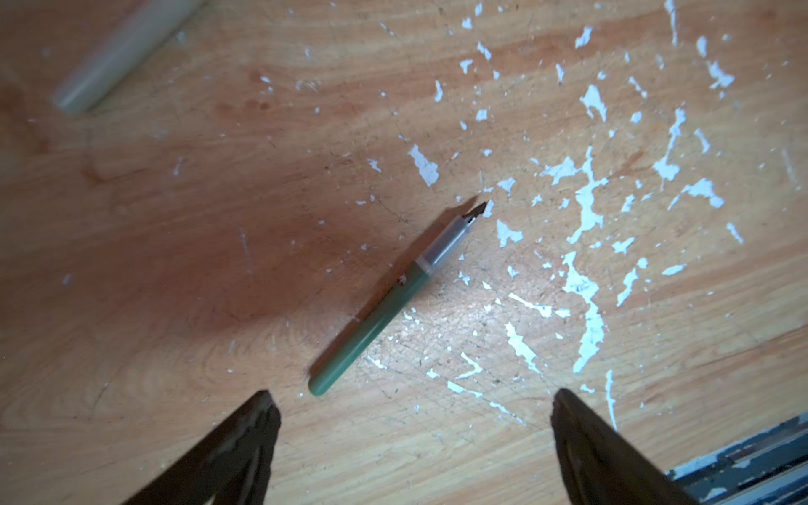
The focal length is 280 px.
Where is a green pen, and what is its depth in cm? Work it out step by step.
Location: (413, 279)
Opposite edges: (312, 393), (479, 205)
Span in the image = √((479 − 312)² + (393 − 205)²) = 251 px
True span ≈ 12.0 cm
Distance from the camera = focal length × true span / span in the image = 280 × 12.0 / 251 = 13.4 cm
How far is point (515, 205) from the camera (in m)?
0.150
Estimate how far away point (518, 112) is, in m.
0.143
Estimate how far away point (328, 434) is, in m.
0.153
